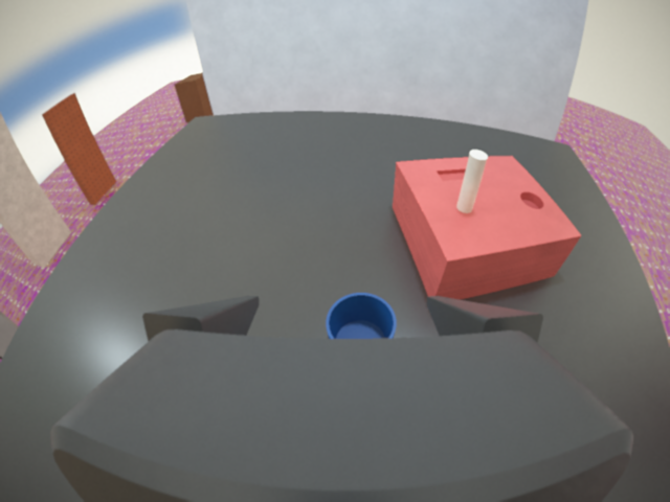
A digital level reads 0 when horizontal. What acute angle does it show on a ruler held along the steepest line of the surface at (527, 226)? roughly 0°
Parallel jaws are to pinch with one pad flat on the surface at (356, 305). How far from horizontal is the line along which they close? roughly 3°
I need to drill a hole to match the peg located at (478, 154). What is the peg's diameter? roughly 18 mm
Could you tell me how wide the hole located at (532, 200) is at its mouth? roughly 34 mm
